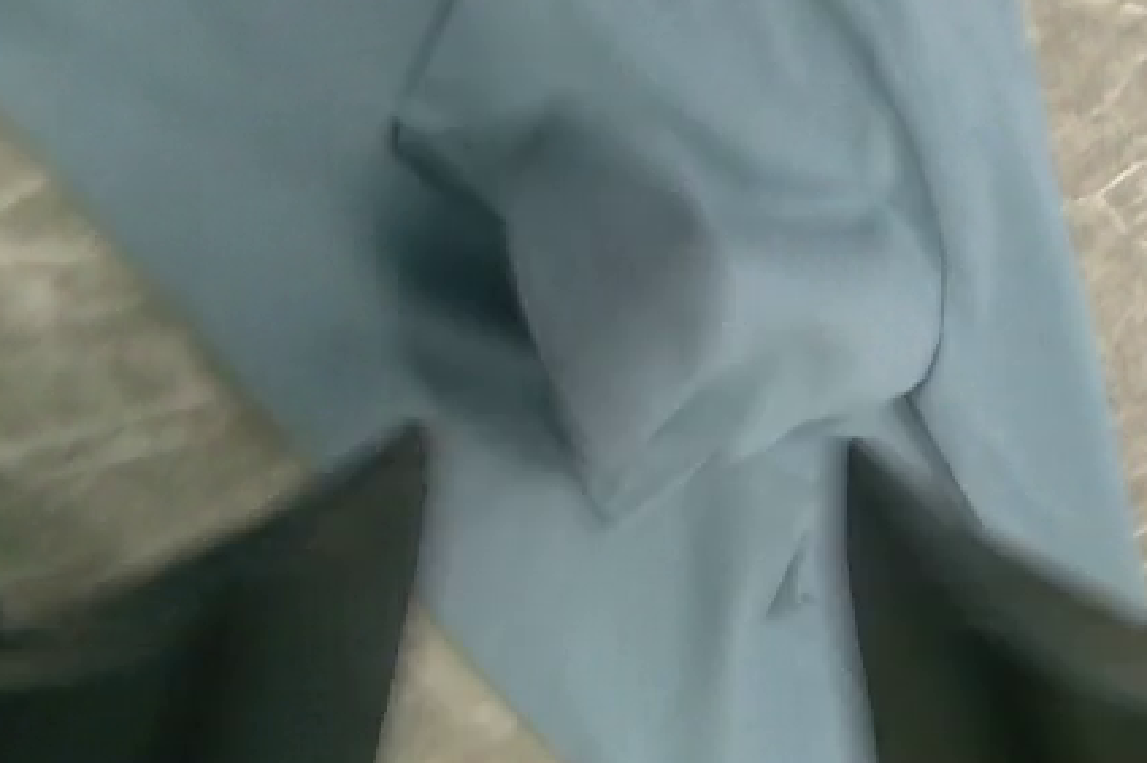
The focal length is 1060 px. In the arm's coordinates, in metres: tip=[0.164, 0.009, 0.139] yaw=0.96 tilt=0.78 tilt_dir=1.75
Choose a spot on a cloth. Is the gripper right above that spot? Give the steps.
Cloth: at (526, 44)
Spot straight below the gripper: (335, 238)
Offset right in the picture ≈ 0.052 m
Offset up in the picture ≈ 0.043 m
Picture right, in the arm's axes = (cos(yaw), sin(yaw)) = (cos(0.96), sin(0.96)) = (0.574, 0.819)
Picture up, in the arm's axes = (-sin(yaw), cos(yaw)) = (-0.819, 0.574)
Move = offset right · picture right + offset up · picture up = 0.052 · (0.574, 0.819) + 0.043 · (-0.819, 0.574) = (-0.005, 0.067) m
Goal = tip + move = (0.164, 0.009) + (-0.005, 0.067) = (0.159, 0.076) m
Distance to move = √((-0.005)² + 0.067²) = 0.067 m
Lined up (within 0.02 m)? 0.067 ≥ 0.02, so no
